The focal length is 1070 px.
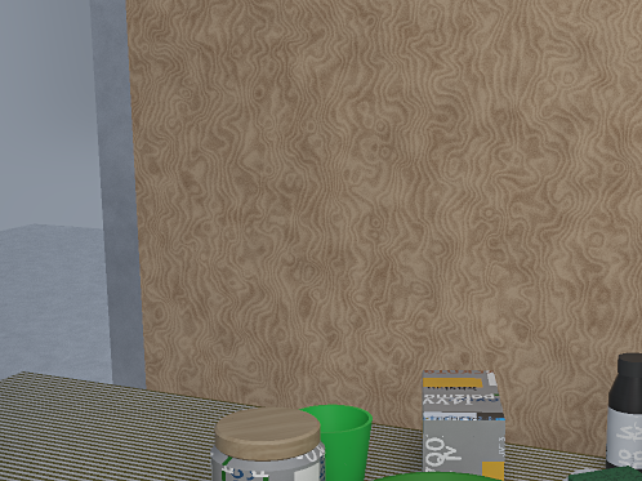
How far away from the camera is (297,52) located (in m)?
1.300

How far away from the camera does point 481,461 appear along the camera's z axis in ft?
2.754

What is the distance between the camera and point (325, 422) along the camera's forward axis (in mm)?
870

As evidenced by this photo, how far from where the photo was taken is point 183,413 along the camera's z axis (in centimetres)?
108.9

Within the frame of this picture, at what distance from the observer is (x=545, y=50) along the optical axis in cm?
116.5

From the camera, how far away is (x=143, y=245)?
4.756ft

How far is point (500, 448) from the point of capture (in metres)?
0.836
